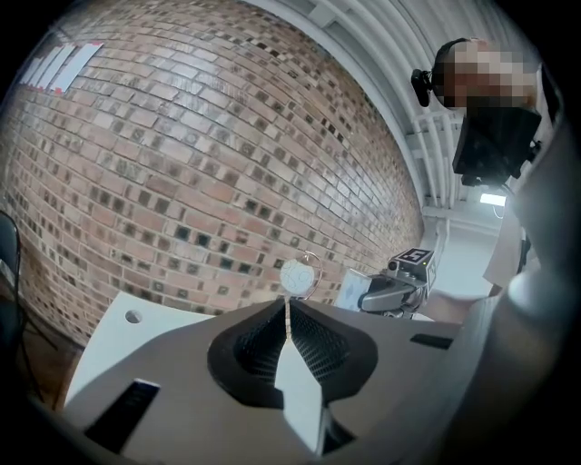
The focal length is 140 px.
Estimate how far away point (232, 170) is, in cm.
44.5
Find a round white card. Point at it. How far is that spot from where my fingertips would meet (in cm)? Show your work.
Where the fingertips would meet: at (295, 292), depth ≈ 11.0 cm
Round white card: at (297, 276), depth ≈ 48.7 cm
Ahead = object depth - fingertip depth = 48.7 - 11.0 = 37.7 cm
Right of the fingertips ≈ 3.3 cm
Down from the fingertips ≈ 12.1 cm
Straight-line distance = √(ahead² + right² + down²) = √(37.7² + 3.3² + 12.1²) = 39.7 cm
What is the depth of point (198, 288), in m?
0.464
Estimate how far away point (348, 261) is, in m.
0.867
